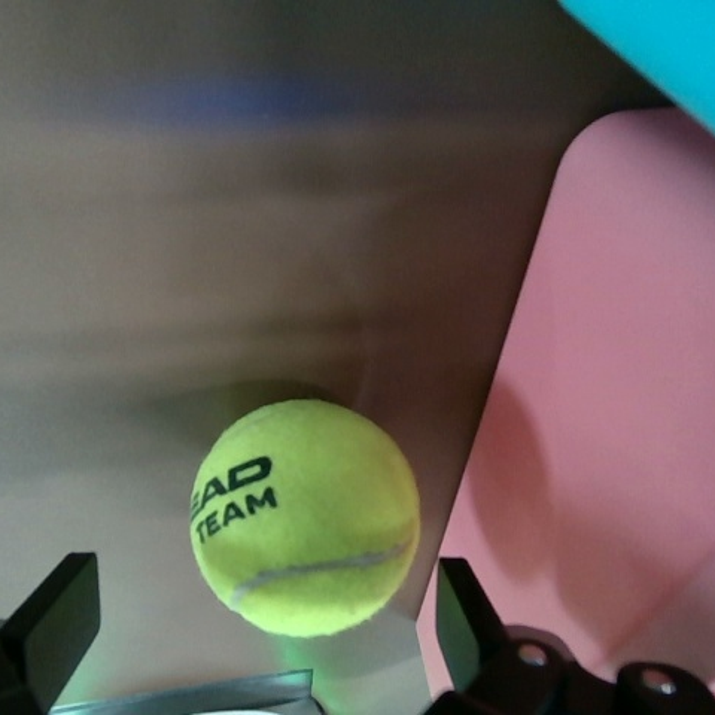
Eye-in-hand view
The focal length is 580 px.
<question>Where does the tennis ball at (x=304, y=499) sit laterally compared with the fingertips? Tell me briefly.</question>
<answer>Probably 0.9 centimeters right.</answer>
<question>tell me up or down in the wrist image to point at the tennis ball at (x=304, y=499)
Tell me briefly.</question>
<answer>Direction: up.</answer>
